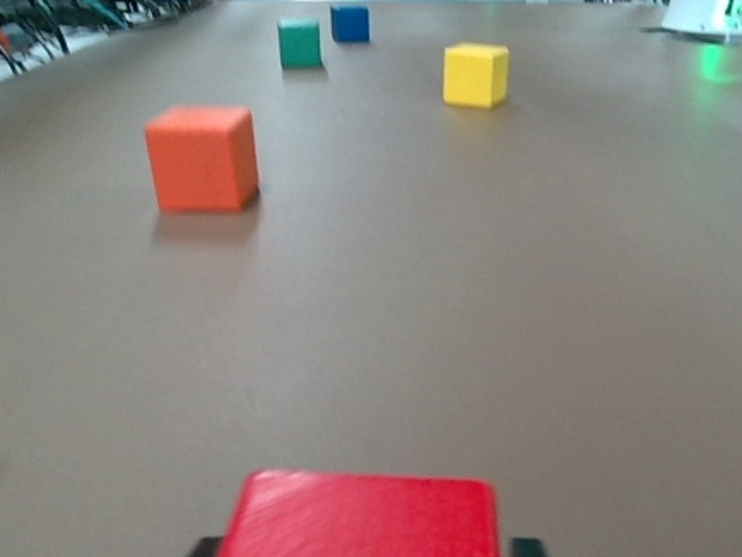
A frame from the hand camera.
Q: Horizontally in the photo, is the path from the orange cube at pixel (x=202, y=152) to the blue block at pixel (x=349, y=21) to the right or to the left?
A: right
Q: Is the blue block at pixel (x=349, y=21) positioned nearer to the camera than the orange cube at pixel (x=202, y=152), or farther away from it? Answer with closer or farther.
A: farther
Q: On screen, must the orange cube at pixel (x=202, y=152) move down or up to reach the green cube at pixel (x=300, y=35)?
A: up
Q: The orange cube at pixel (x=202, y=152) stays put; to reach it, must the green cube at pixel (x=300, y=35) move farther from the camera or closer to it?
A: closer
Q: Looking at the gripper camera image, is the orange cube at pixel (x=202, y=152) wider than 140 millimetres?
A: no
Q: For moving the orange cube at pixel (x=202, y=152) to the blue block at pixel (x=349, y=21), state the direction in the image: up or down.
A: up
